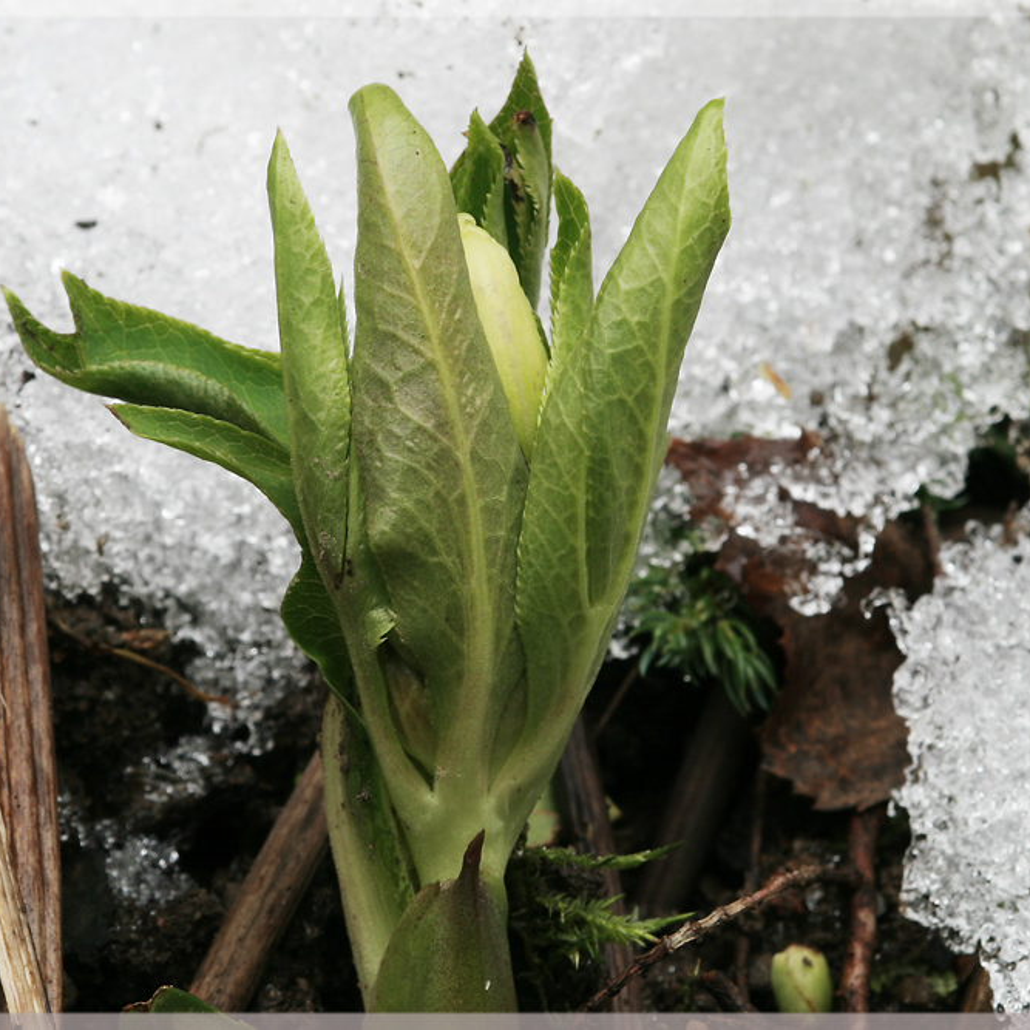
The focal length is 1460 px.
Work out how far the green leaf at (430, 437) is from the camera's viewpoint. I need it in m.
0.144
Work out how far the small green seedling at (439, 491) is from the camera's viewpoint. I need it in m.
0.145
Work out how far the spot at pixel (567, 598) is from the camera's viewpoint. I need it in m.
0.149
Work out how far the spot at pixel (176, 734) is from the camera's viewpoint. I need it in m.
0.198
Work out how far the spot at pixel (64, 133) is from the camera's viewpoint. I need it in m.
0.228
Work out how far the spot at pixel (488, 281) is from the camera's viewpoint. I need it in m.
0.149
